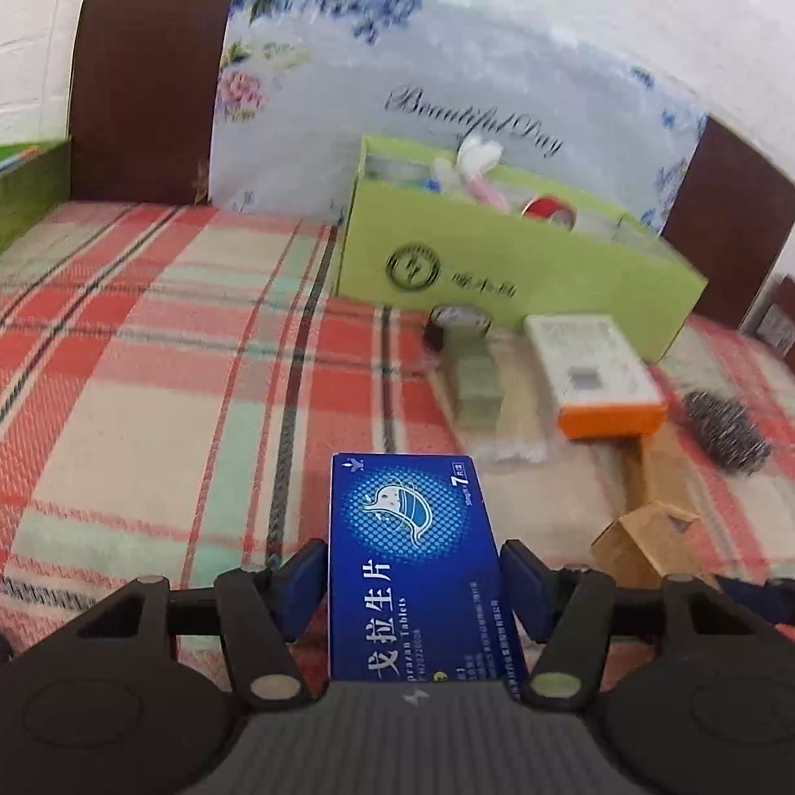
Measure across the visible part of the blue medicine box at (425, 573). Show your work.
Real size ≈ 5.1 cm
Edge pixels: (328, 572), (500, 575)
Size in the image = sqrt((500 - 328)^2 + (575 - 572)^2) = 172 px
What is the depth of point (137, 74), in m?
0.288
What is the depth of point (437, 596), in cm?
12.9
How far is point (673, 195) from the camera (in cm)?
42.1
